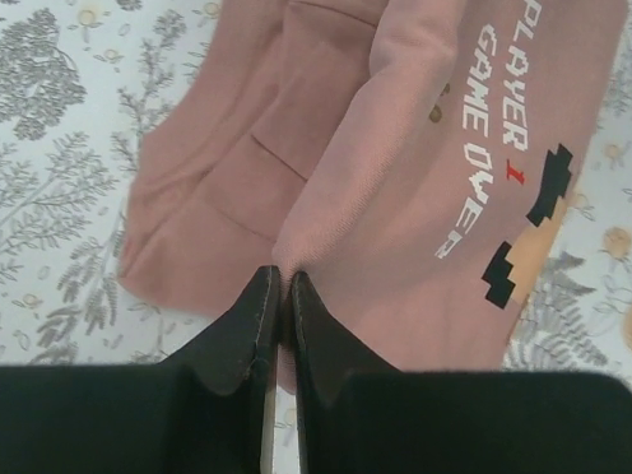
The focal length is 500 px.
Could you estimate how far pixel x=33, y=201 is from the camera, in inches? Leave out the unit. 11
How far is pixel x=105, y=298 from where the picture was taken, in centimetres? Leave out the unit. 28
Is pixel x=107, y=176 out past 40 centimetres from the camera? nope
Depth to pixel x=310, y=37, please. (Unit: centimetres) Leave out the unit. 27
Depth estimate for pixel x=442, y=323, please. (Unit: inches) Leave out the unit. 9
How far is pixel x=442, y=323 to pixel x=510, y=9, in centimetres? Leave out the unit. 14
